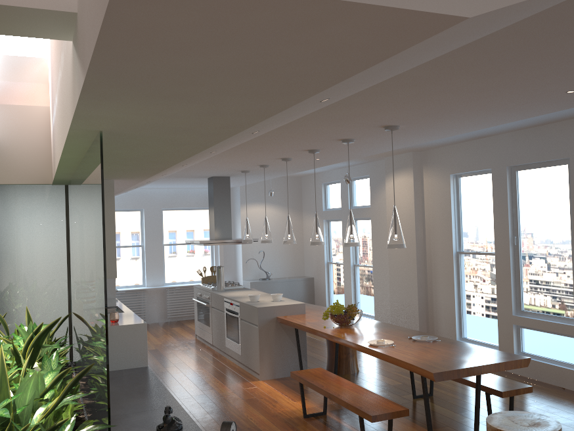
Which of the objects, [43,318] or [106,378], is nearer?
[106,378]

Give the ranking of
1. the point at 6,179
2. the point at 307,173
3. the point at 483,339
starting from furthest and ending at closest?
the point at 307,173
the point at 483,339
the point at 6,179

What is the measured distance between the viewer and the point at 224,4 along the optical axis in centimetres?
135

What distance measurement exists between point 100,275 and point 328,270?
25.9 ft

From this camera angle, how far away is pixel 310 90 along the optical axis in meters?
2.25

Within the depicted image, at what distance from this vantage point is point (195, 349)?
27.7 ft

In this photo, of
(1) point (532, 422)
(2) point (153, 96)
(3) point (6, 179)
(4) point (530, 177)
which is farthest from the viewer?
(4) point (530, 177)

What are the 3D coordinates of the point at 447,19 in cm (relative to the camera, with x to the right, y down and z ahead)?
(41, -51, 151)

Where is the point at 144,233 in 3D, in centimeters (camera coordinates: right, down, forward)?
(-268, 34, 1094)

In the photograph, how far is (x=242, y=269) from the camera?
11.1 meters

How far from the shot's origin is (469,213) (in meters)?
7.36

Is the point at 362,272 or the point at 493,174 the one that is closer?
the point at 493,174

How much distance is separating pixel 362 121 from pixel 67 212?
3.50 meters

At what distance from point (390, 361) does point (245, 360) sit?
2.88 metres

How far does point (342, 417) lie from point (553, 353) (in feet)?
8.22

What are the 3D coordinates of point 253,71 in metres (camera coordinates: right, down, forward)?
(-0.11, -0.48, 1.94)

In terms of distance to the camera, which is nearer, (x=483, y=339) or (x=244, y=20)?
(x=244, y=20)

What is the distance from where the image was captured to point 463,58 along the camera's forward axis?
2.82 m

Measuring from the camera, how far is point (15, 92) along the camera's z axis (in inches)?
240

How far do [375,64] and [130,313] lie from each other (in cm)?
537

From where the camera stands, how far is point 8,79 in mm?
6155

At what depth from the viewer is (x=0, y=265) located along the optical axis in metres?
5.98

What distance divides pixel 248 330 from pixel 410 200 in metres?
2.92
